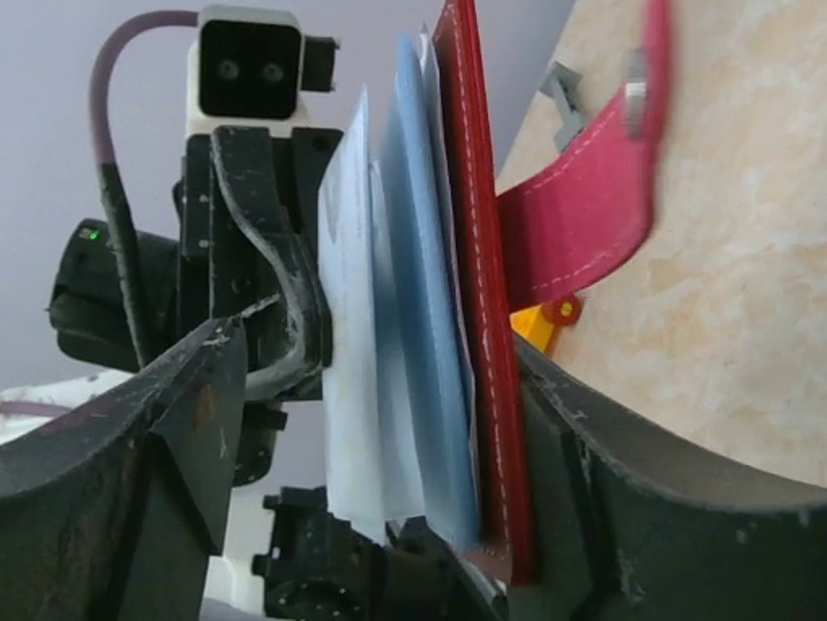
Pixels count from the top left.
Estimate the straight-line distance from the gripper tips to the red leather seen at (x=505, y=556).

0.061 m.

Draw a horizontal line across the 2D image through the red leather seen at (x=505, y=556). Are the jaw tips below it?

No.

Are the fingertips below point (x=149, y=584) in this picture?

No.

